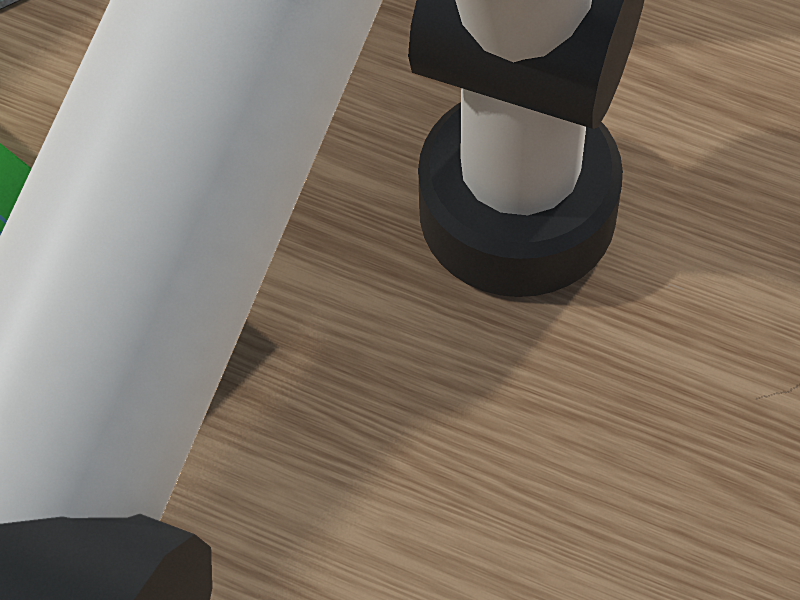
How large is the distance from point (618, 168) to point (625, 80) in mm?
69

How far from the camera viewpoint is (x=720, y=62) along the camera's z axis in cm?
67.9

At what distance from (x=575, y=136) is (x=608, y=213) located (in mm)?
42

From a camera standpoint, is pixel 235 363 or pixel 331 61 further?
pixel 235 363

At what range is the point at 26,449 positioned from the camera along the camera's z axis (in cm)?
26.2

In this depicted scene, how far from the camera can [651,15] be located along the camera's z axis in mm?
690

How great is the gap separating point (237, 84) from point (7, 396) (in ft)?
0.196

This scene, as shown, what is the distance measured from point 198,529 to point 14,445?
33.5cm

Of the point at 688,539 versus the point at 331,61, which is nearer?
the point at 331,61

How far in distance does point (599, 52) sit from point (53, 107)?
24.9 cm

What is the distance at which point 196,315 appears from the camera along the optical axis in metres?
0.275

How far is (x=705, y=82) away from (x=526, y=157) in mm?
129

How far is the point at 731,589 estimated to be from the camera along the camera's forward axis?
1.897 ft

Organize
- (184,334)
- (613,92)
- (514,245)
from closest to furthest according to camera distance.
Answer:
(184,334) → (613,92) → (514,245)

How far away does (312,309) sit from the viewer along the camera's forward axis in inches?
24.87

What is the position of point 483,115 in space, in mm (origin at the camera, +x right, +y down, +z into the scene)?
(27, -59, 565)

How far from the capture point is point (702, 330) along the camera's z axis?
62.4cm

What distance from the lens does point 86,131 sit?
27.8 cm

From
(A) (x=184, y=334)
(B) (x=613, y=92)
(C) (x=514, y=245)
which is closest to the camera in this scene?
(A) (x=184, y=334)

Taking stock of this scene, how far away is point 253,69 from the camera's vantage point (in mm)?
279

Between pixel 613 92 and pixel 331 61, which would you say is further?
pixel 613 92

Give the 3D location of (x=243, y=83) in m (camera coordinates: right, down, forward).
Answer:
(-0.024, -0.034, 0.278)

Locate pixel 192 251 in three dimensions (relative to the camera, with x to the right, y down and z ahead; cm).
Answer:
(-3.2, -0.7, 27.3)
